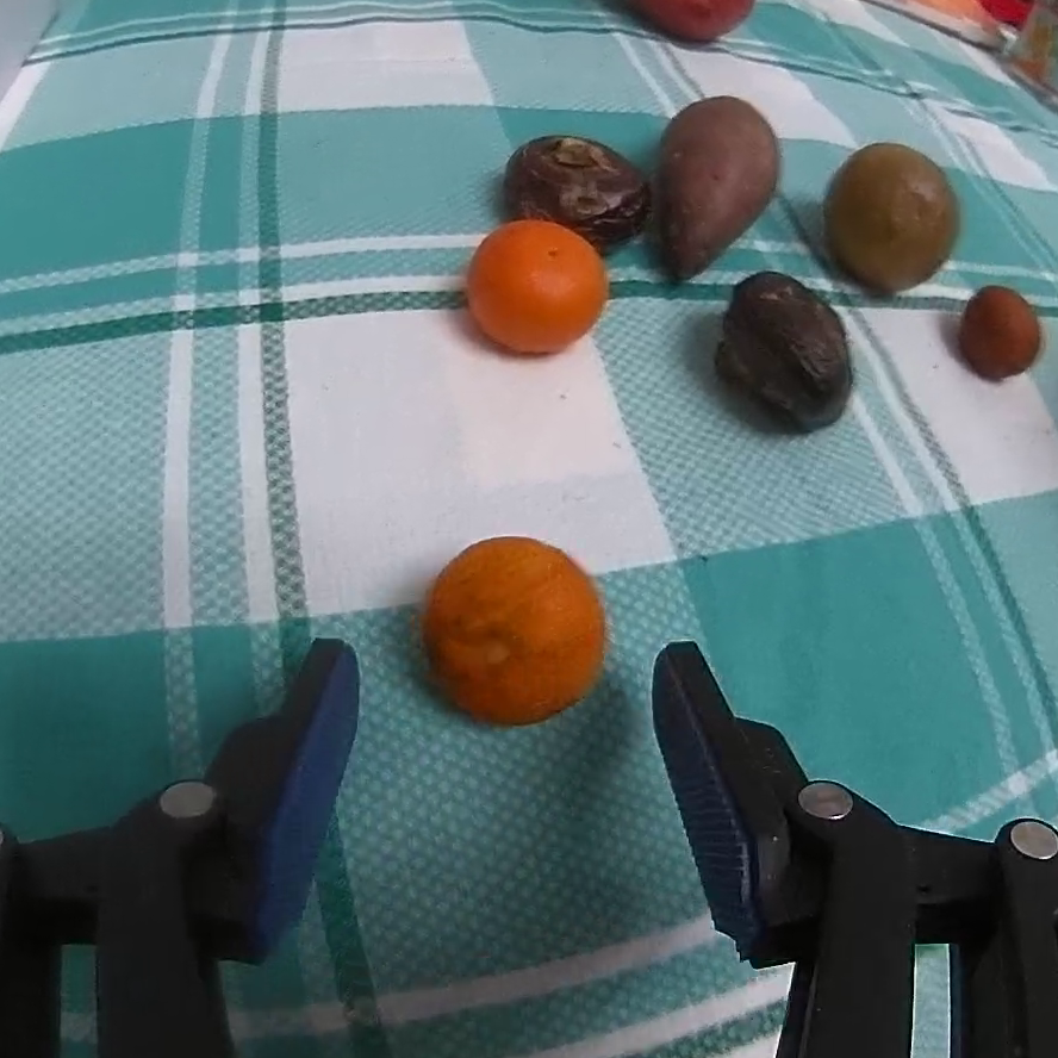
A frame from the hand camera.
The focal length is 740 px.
Q: To close the gap between the orange at <512, 618> and the dark brown nut-like fruit at <784, 344> by moving only the dark brown nut-like fruit at <784, 344>, which way should the arm slide it in the image, right or left?
A: left
Q: If the picture were mirrored vertically, on which side of the dark brown nut-like fruit at <784, 344> would the orange at <512, 618> show up, right or left?
A: left
